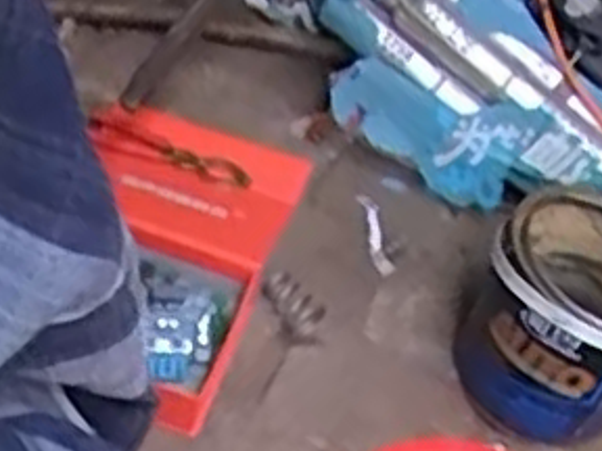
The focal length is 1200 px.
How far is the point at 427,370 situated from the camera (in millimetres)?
1045

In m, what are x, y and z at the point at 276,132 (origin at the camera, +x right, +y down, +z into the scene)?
(-0.025, -0.097, 1.251)

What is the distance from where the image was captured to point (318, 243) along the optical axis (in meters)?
1.133

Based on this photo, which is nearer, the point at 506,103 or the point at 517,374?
the point at 517,374

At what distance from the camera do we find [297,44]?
1.239 meters

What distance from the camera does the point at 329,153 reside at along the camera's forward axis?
1.220m

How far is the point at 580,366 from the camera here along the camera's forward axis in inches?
36.96

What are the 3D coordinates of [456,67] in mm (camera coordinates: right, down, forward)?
(150, -152, 1158)

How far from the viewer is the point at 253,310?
3.472 ft

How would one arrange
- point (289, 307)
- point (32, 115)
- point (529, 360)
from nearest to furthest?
point (32, 115)
point (529, 360)
point (289, 307)

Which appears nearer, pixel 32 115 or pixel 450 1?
pixel 32 115

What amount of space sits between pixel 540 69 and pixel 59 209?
0.956 metres

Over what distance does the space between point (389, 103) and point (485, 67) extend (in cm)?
10.0

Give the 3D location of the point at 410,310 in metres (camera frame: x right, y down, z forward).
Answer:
(0.101, 0.078, 1.106)

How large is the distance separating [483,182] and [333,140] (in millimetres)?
159

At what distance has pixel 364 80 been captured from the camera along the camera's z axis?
3.907ft

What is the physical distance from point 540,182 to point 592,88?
12.1 cm

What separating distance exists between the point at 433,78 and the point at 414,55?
0.029 meters

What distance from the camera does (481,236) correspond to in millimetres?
1167

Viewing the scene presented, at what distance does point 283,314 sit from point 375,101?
25.0cm

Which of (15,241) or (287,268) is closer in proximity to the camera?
(15,241)

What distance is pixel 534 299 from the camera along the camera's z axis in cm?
91.0

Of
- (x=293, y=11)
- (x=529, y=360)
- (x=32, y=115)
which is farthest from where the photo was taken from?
(x=293, y=11)
